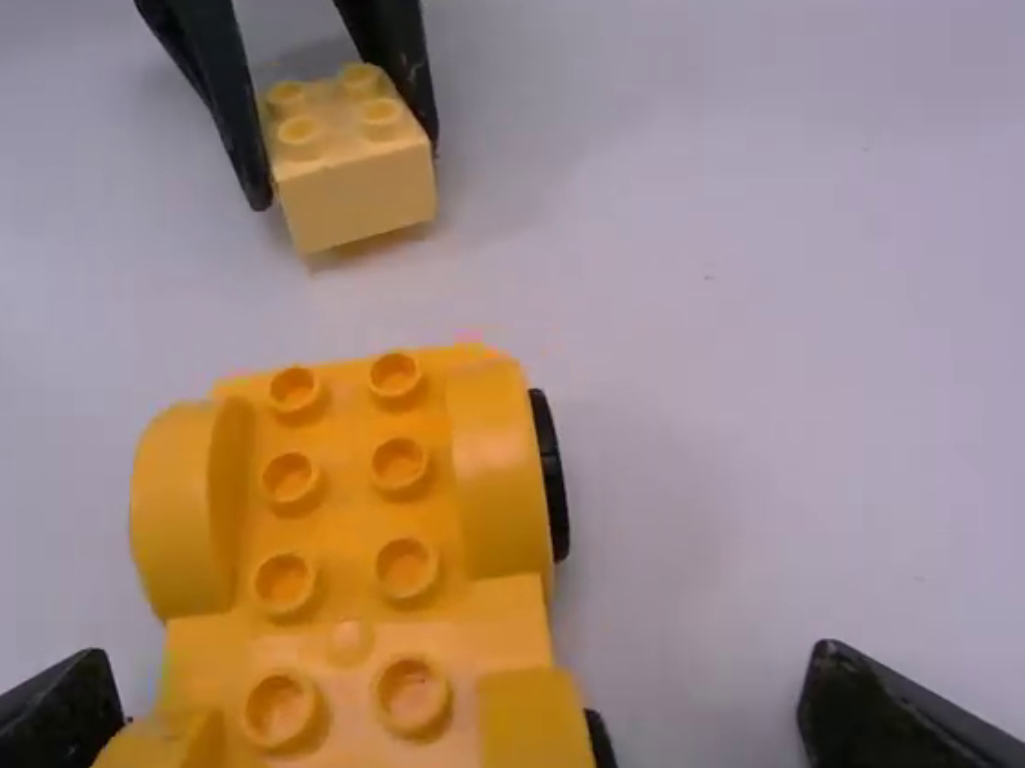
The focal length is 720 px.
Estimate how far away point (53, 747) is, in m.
0.081
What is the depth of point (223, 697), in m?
0.089
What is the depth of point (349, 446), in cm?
10.9
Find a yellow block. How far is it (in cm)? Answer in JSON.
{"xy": [351, 152], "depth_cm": 14.4}
